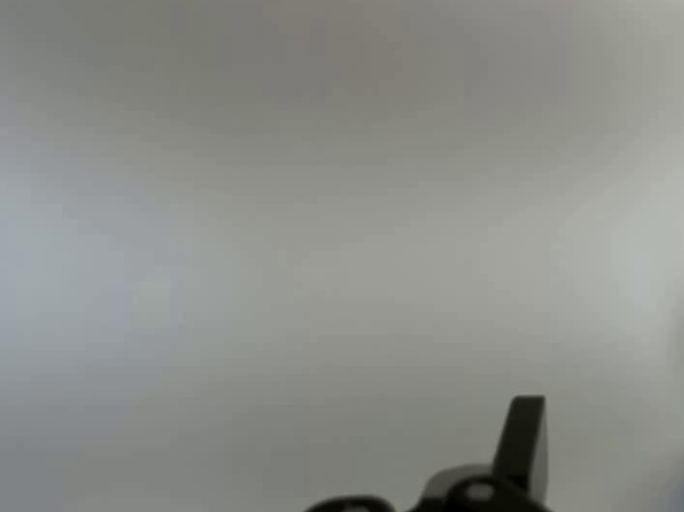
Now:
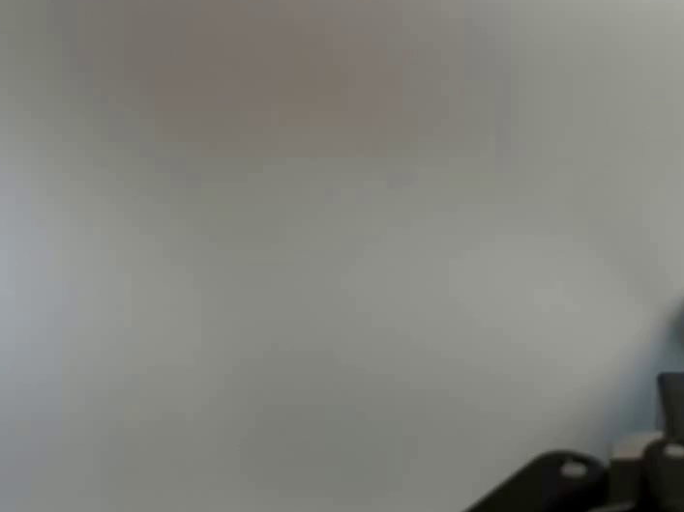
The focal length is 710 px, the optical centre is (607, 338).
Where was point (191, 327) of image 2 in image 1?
[438, 379]
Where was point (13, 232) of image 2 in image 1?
[332, 308]
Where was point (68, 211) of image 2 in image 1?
[371, 298]
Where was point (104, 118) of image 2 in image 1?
[406, 243]
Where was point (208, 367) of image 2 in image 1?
[445, 406]
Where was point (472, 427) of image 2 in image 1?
[611, 460]
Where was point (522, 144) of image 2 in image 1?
[674, 286]
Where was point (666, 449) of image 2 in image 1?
on the gripper
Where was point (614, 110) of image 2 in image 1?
out of view
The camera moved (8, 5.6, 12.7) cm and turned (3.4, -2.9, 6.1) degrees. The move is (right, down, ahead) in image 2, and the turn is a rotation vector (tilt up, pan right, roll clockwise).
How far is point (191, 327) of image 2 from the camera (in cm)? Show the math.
Match in image 1: (438, 379)
Lens distortion: small
With the camera's turn undone = (438, 379) rotated by (-3.4, 2.9, -6.1) degrees = (482, 437)
Disparity in x = 482 - 191 = 291 px
Pixels from centre = 482 - 607 = -125 px
Depth = (focal length × move right - pixels from centre × move ahead) / disparity = (710 × 8 - (-125) × 12.7) / 291 = (5680 - (-1587.5)) / 291 = 7267.5 / 291 = 25.0 cm
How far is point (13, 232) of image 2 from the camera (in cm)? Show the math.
Match in image 1: (332, 308)
Lens distortion: small
With the camera's turn undone = (332, 308) rotated by (-3.4, 2.9, -6.1) degrees = (373, 377)
Disparity in x = 373 - 13 = 360 px
Pixels from centre = 373 - 607 = -234 px
Depth = (focal length × move right - pixels from centre × move ahead) / disparity = (710 × 8 - (-234) × 12.7) / 360 = (5680 - (-2971.8)) / 360 = 8651.8 / 360 = 24.0 cm
